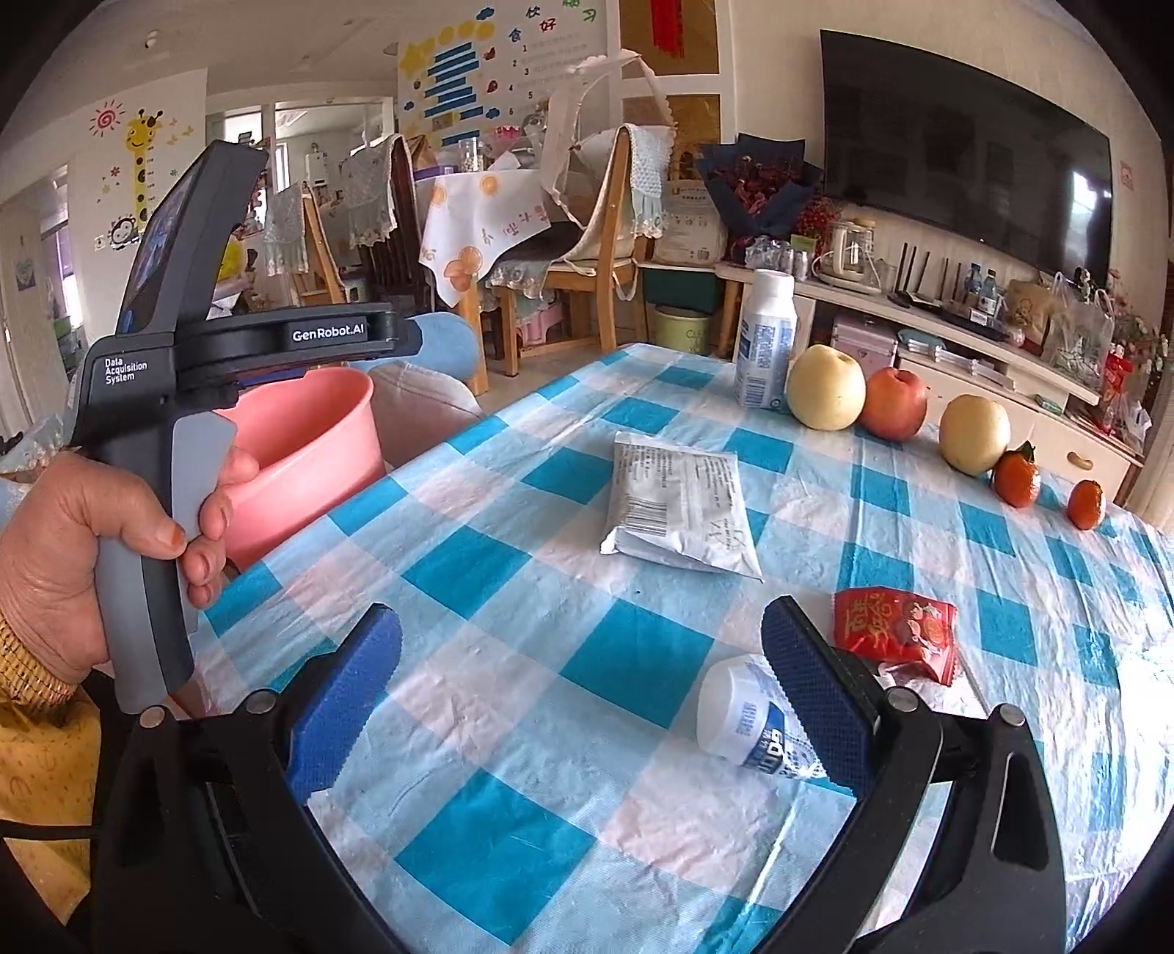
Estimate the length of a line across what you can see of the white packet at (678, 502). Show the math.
True size: about 8.6 cm
Edge pixels: (610, 493), (746, 512)
Size in the image = sqrt((746 - 610)^2 + (512 - 493)^2) = 137 px
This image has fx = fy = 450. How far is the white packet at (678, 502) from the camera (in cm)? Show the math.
Distance = focal length * true size / size in the image = 450 * 8.6 / 137 = 28.2 cm
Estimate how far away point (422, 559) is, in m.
0.252
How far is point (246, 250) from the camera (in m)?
2.142
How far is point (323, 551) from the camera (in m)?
0.253
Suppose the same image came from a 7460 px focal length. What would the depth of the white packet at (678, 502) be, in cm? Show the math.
Distance = focal length * true size / size in the image = 7460 * 8.6 / 137 = 468.3 cm
